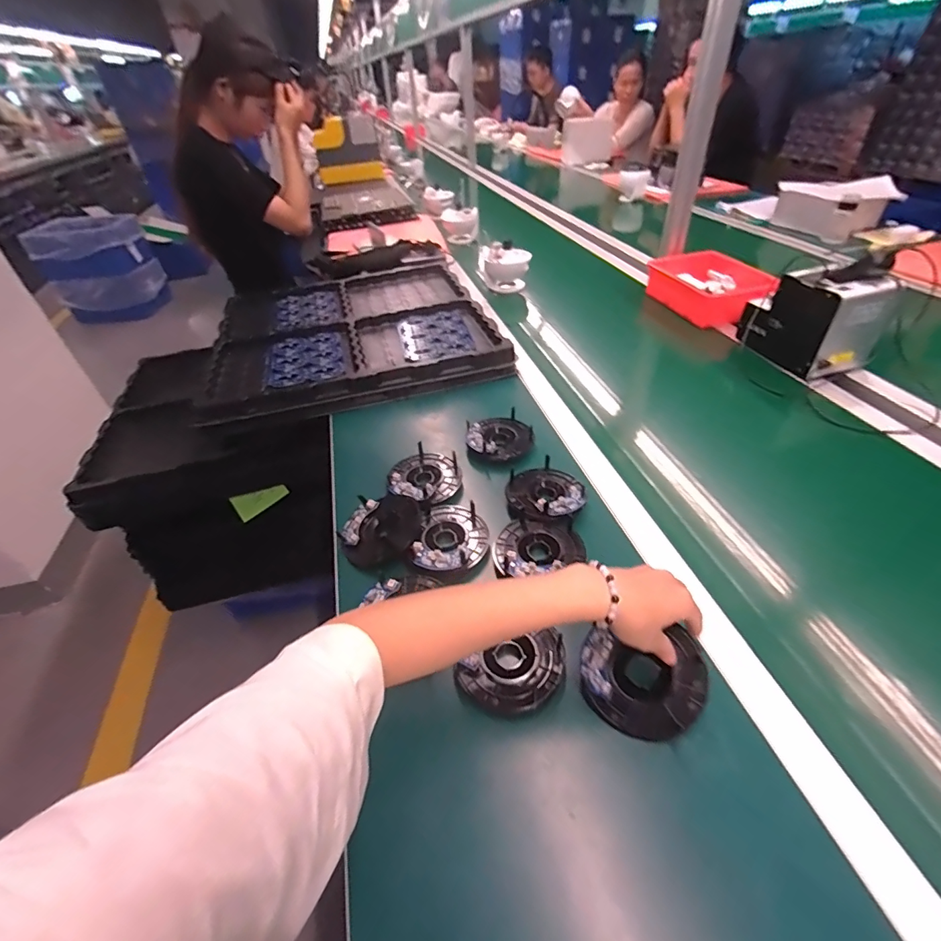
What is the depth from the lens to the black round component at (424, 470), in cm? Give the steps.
Edges: (392, 467), (461, 489)
Real span across the view ≈ 9.8 cm
Span in the image = sqrt((461 - 392)^2 + (489 - 467)^2) = 72 px
Focal length ≈ 450 px
Depth = focal length * real span / span in the image = 450 * 9.8 / 72 = 61.2 cm
